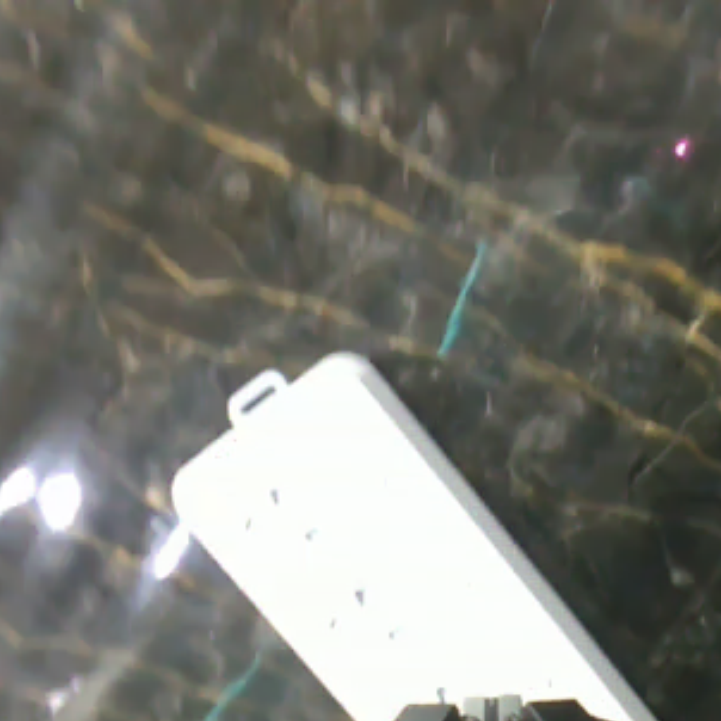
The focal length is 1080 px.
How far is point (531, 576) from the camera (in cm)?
34.9
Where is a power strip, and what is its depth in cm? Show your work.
Position in the image: (376, 555)
Edge pixels: (314, 675), (499, 527)
Apparent size = √((499 - 314)² + (675 - 527)²) = 237 px
Actual size ≈ 7.6 cm
Depth = focal length × actual size / apparent size = 1080 × 7.6 / 237 = 34.6 cm
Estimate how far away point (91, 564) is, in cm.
37.6
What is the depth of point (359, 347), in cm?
35.1
